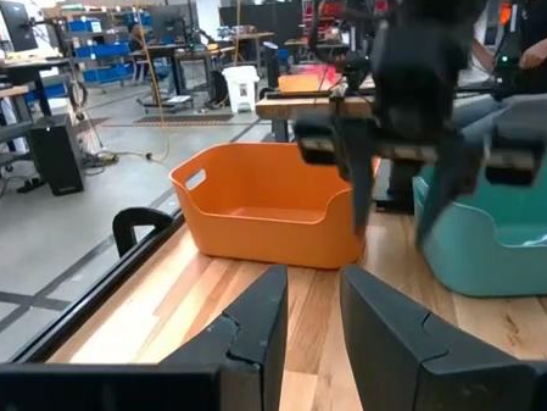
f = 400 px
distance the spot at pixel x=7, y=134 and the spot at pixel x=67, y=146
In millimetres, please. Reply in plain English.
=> From the spot at pixel x=7, y=134 to the spot at pixel x=67, y=146 it is 534 mm.
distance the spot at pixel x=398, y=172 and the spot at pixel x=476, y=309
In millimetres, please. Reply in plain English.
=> From the spot at pixel x=398, y=172 to the spot at pixel x=476, y=309 it is 290 mm.
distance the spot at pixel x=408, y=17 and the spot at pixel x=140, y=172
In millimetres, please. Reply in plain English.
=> From the spot at pixel x=408, y=17 to the spot at pixel x=140, y=172 it is 3781 mm.
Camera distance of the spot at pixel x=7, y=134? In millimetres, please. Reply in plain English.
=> The spot at pixel x=7, y=134 lies at roughly 3395 mm from the camera.
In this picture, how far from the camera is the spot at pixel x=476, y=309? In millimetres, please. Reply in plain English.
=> The estimated depth of the spot at pixel x=476, y=309 from the camera is 425 mm.
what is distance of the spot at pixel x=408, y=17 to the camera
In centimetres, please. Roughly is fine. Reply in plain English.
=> The depth of the spot at pixel x=408, y=17 is 29 cm.
